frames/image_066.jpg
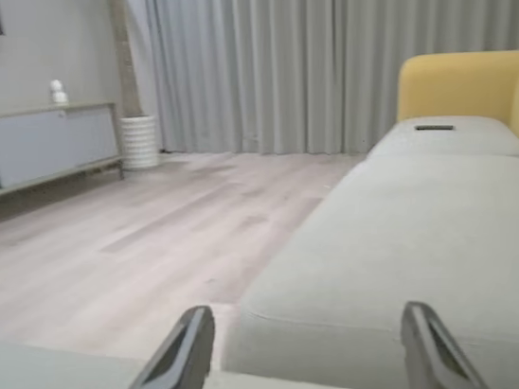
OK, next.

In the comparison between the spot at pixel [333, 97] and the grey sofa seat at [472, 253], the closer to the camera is the grey sofa seat at [472, 253].
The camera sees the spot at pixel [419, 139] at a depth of 5.5 feet.
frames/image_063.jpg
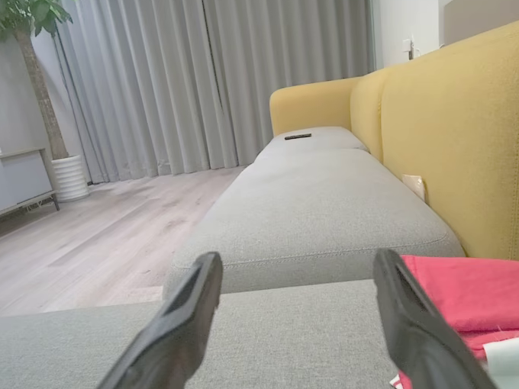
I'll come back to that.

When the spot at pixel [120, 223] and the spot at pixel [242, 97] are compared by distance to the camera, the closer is the spot at pixel [120, 223].
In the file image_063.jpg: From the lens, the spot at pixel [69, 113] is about 13.2 feet away.
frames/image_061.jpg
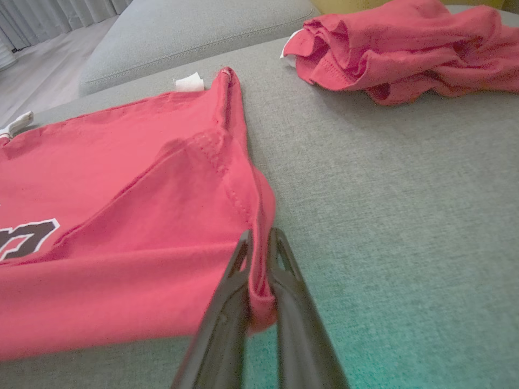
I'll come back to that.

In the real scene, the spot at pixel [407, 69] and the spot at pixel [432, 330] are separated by 0.5 feet, point to point.
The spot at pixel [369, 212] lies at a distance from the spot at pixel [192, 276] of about 0.3 feet.
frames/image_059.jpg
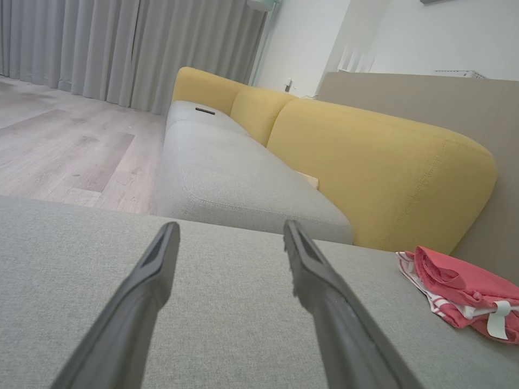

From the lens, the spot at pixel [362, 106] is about 5.0 feet away.
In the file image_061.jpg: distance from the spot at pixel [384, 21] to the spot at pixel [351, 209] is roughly 0.4 feet
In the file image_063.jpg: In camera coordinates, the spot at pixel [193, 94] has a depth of 12.8 feet.
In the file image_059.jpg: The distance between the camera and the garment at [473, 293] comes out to 1.3 feet.
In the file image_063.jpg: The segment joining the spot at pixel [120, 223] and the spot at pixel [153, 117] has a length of 6.1 feet.
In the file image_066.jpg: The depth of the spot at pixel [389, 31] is 11.5 feet.
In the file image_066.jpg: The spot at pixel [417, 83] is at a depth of 8.9 feet.
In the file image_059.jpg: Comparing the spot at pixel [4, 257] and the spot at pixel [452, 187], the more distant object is the spot at pixel [452, 187].
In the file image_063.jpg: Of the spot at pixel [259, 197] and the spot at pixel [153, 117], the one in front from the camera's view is the spot at pixel [259, 197].
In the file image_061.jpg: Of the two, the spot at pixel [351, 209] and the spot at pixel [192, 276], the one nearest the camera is the spot at pixel [192, 276].
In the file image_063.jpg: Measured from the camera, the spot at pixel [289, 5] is 11.8 feet away.
